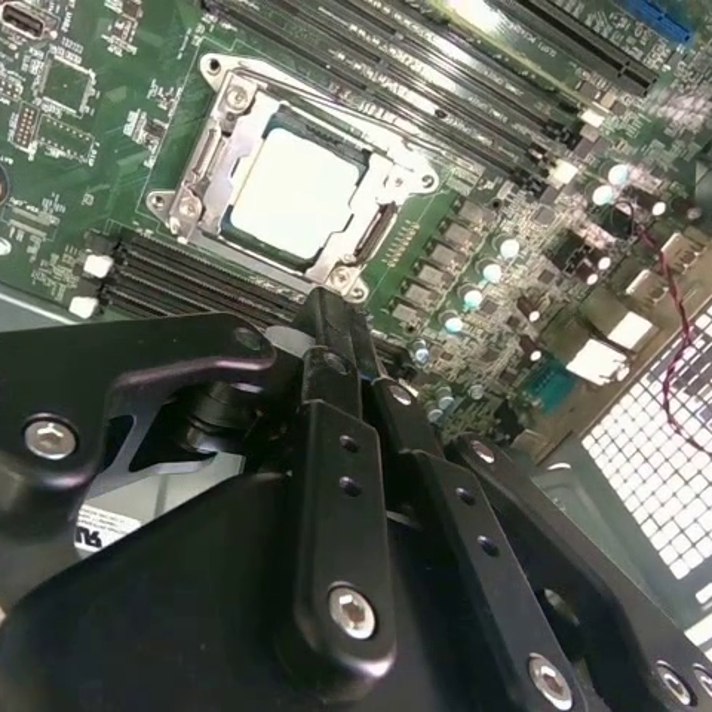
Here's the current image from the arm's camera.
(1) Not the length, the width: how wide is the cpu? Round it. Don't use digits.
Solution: four centimetres
